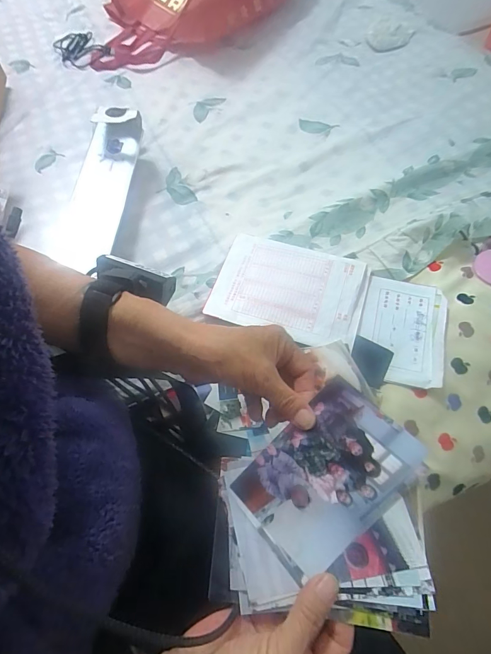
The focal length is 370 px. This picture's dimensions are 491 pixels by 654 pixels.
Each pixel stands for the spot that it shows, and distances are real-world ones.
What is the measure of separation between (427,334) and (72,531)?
0.428m

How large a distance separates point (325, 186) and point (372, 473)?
47.0 cm

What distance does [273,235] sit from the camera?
54.9 centimetres

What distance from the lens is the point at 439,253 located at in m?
0.533

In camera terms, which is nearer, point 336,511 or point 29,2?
point 336,511

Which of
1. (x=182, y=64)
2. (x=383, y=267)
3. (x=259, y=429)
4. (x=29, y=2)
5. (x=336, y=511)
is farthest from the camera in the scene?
(x=29, y=2)

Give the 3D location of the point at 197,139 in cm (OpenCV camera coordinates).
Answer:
(-8.7, -33.7, 67.8)

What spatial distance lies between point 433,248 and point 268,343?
36.4cm

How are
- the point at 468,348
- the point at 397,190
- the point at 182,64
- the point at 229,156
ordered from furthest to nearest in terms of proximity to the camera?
the point at 182,64 > the point at 229,156 > the point at 397,190 > the point at 468,348

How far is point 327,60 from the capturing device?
796 mm

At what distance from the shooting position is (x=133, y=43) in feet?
2.867

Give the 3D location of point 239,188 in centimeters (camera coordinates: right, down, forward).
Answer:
(-1.1, -22.6, 61.4)

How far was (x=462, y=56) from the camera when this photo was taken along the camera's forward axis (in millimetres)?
782

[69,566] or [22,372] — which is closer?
[22,372]

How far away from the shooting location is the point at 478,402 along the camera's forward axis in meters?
0.451

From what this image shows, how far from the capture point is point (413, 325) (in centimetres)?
47.5

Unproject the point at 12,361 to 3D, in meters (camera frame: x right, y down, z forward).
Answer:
(-0.093, 0.014, 0.147)

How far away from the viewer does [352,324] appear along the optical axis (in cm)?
46.8

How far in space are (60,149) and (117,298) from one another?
531 millimetres

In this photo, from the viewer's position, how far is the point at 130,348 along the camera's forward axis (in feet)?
0.983

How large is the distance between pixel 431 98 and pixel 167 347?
74.0 centimetres

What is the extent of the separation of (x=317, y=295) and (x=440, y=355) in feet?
0.539

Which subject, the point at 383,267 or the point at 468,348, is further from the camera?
the point at 383,267
